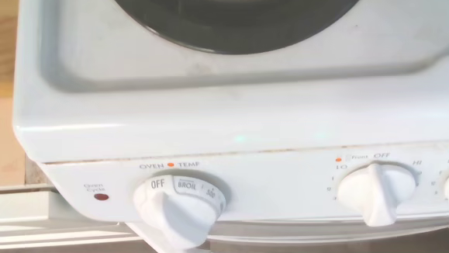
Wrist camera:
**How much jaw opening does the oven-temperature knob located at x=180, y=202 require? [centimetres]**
Approximately 5.5 cm.

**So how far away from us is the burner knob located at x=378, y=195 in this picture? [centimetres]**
Roughly 28.7 cm.

